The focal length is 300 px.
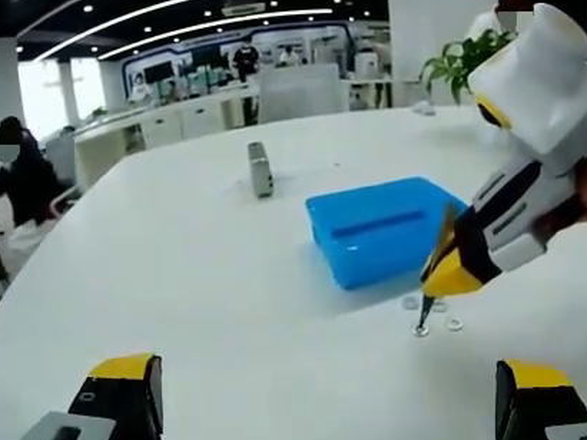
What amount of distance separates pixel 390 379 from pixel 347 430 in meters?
0.054

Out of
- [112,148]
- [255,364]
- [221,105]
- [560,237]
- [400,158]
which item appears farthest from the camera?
[112,148]

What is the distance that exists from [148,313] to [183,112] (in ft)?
8.183

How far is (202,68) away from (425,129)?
4.954m

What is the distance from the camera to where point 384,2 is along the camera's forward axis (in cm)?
431.6

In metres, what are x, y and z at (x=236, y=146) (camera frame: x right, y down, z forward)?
(-0.165, -0.207, 0.839)

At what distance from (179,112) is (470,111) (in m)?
2.268

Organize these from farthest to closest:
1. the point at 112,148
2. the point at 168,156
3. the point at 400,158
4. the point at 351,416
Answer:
1. the point at 112,148
2. the point at 168,156
3. the point at 400,158
4. the point at 351,416

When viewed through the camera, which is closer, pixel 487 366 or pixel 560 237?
pixel 487 366

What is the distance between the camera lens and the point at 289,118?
5.326ft

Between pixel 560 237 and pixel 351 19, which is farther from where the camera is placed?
pixel 351 19

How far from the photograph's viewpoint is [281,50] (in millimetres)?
4741

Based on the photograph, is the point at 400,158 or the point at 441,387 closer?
the point at 441,387

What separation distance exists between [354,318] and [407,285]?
0.224ft

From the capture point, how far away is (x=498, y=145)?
635mm

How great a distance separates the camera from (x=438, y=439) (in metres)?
0.146

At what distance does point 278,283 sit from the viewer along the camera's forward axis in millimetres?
320

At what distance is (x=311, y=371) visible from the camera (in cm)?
21.9

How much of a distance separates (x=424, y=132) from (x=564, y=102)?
0.751 meters

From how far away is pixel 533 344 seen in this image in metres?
0.184

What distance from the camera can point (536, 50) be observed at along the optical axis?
85 mm

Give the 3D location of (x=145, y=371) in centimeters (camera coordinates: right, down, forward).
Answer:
(-5.1, 5.0, 8.4)

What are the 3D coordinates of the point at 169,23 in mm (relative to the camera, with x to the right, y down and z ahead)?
(-2447, -3595, 4444)
